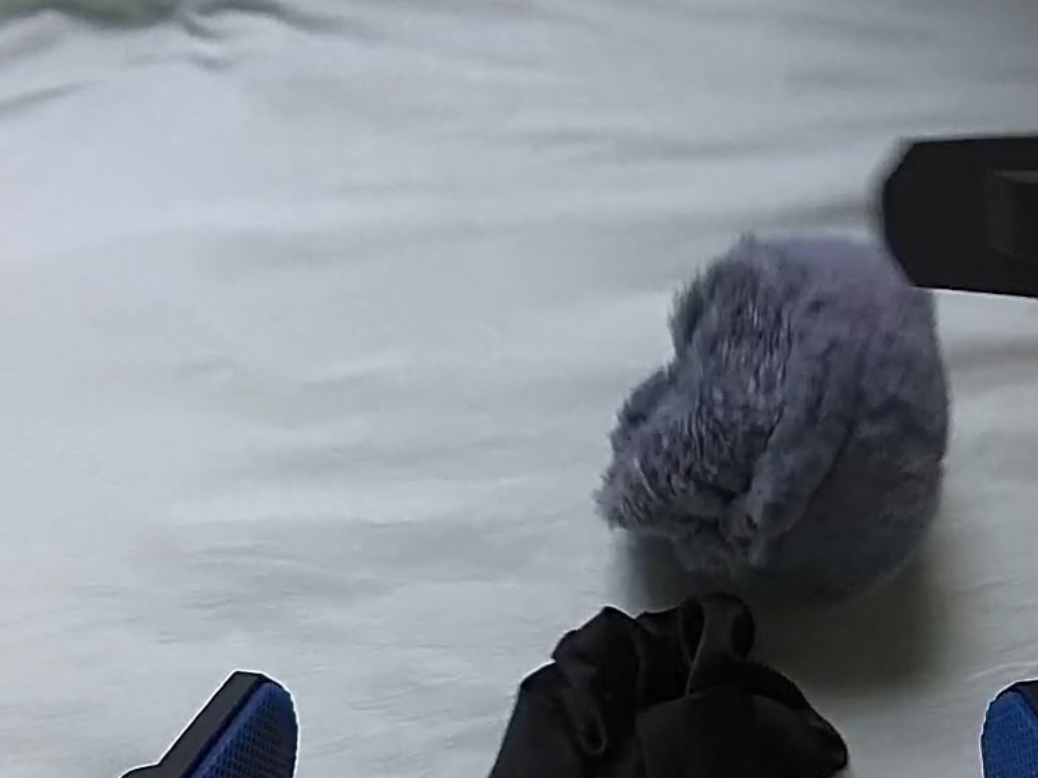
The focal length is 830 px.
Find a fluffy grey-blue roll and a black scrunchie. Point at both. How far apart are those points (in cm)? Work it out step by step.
Fluffy grey-blue roll: at (787, 444), depth: about 16.5 cm
Black scrunchie: at (660, 709), depth: about 17.1 cm
Gap across the image: about 6.2 cm
Depth gap = 17.1 - 16.5 = 0.6 cm
Distance = sqrt(gap across the image^2 + depth gap^2) = sqrt(6.2^2 + 0.6^2) = 6.2 cm
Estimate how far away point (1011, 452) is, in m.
0.251
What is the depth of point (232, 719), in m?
0.094
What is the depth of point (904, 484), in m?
0.175
